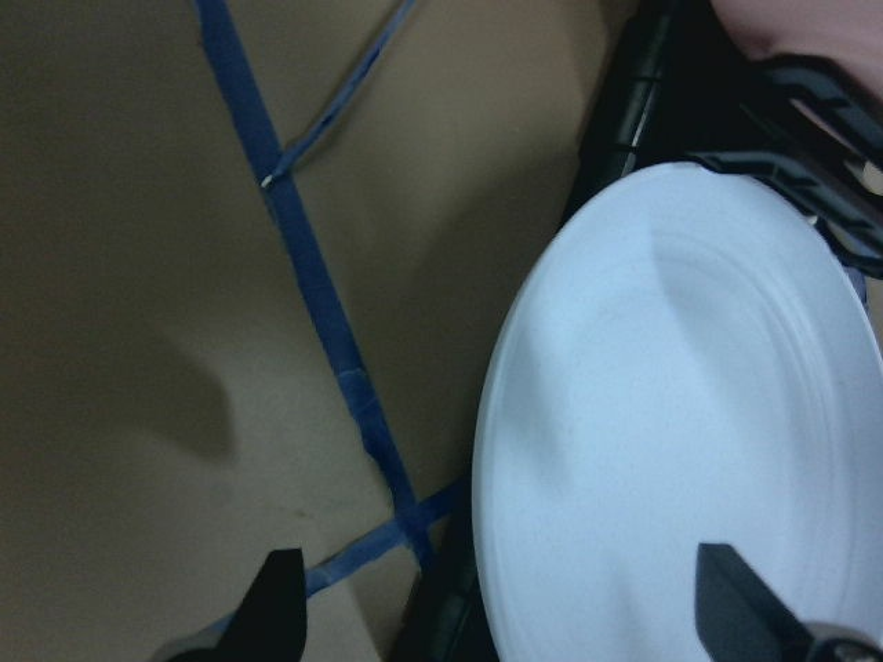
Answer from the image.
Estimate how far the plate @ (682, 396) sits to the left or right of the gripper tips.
Right 75 millimeters
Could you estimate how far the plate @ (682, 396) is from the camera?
Roughly 238 millimeters
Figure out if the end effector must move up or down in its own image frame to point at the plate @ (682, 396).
Up
